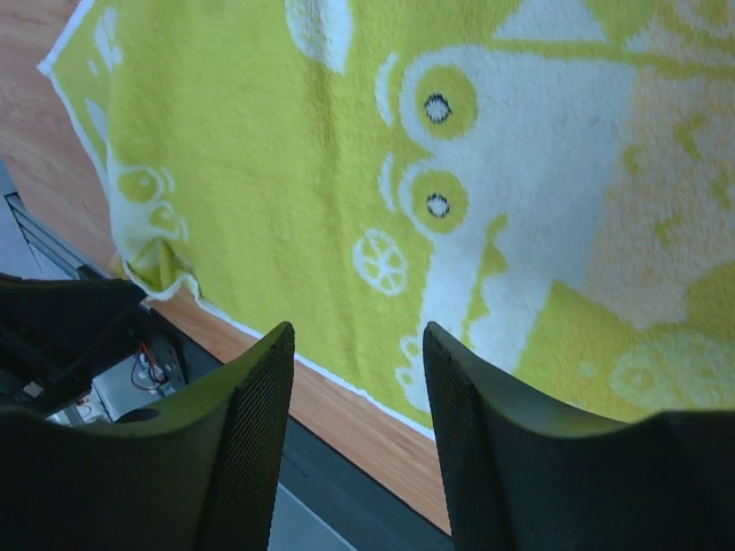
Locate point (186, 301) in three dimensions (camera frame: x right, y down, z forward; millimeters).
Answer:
(-150, 24, 378)

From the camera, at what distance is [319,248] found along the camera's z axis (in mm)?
228

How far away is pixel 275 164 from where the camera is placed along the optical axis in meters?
0.220

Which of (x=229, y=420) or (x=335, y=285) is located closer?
(x=229, y=420)

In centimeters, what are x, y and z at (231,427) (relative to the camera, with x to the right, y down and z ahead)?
(-2.3, 2.7, 7.7)

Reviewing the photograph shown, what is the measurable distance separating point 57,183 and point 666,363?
0.526 metres

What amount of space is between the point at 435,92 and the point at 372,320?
4.66 inches

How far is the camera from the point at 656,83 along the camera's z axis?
0.111 m

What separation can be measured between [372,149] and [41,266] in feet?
2.299

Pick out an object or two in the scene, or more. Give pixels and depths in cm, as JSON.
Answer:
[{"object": "towel", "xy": [287, 172], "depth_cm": 21.7}]

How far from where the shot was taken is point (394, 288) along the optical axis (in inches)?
8.17

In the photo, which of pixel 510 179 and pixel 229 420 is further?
pixel 510 179

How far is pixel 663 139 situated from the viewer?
0.380 feet

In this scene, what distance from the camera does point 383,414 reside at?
268 millimetres

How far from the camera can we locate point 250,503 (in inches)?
3.53

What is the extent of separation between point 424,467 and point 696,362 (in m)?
0.170

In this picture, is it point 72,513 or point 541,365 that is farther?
point 541,365

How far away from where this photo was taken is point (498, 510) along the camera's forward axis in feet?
0.225
